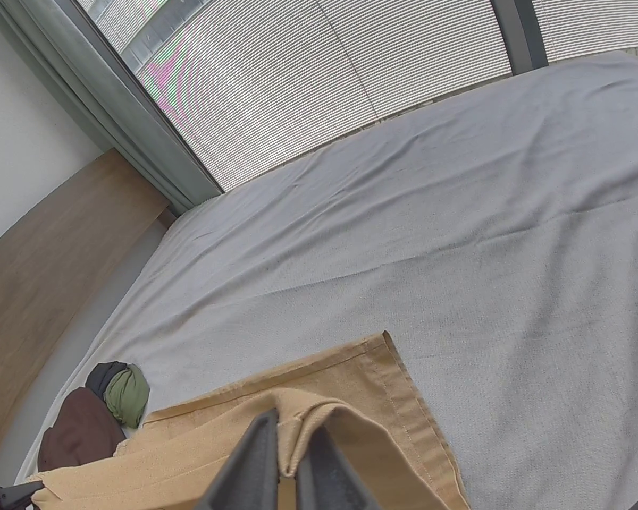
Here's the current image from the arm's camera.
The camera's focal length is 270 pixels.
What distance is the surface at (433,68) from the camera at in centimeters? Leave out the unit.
86.1

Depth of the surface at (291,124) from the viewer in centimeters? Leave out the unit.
105.2

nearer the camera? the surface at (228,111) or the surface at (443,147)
surface at (443,147)

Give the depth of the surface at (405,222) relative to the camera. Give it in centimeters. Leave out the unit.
44.7

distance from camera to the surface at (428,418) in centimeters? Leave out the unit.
21.8

